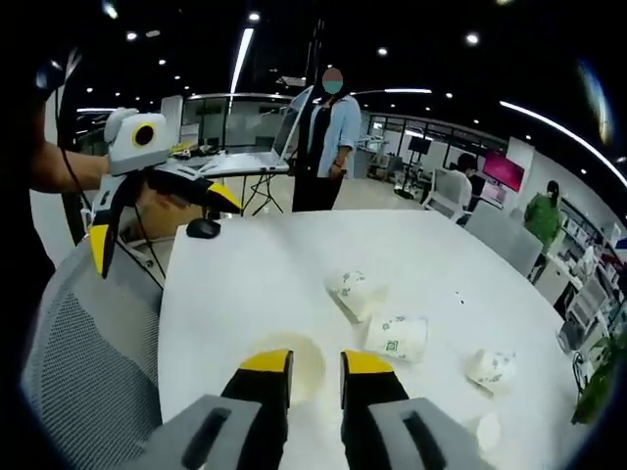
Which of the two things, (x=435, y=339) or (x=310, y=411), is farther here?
(x=435, y=339)

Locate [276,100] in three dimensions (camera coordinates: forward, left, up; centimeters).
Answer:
(508.8, 117.6, 476.6)

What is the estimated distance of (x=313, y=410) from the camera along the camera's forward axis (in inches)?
7.65

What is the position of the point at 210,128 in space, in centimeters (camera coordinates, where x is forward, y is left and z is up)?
(501.9, 327.0, 389.6)

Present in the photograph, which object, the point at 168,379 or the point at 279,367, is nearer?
the point at 279,367

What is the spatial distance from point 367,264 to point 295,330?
24.9 centimetres

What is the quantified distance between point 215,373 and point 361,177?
5507 millimetres

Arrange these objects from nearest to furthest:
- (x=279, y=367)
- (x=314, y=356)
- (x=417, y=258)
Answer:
(x=279, y=367) → (x=314, y=356) → (x=417, y=258)

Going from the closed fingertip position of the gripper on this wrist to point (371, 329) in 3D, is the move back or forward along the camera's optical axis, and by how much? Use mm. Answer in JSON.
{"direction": "forward", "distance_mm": 128}

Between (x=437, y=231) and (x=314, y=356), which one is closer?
(x=314, y=356)

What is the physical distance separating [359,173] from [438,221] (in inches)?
180.89

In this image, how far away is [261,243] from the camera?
0.486 m

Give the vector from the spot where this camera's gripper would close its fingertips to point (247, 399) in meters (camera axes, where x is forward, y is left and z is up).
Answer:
(-0.068, 0.036, 0.002)

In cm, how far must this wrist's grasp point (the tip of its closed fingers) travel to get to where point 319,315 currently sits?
20.6

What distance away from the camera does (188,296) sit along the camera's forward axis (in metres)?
0.314

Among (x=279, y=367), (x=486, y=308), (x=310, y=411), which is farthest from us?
(x=486, y=308)

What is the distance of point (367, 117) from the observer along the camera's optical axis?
5275 millimetres

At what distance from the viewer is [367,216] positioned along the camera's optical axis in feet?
2.415

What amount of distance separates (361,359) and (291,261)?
0.351 metres

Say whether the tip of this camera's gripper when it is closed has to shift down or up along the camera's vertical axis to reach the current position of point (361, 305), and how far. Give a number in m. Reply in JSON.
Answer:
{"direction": "down", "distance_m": 0.024}

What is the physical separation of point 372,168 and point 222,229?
5.545 metres

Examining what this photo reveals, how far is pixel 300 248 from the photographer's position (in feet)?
1.618

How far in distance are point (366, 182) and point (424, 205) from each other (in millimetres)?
3110

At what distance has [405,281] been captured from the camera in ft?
1.432

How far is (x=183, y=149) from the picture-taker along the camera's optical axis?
1598 mm

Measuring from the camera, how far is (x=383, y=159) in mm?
5225

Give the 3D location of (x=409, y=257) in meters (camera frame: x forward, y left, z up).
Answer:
(0.532, -0.262, -0.012)
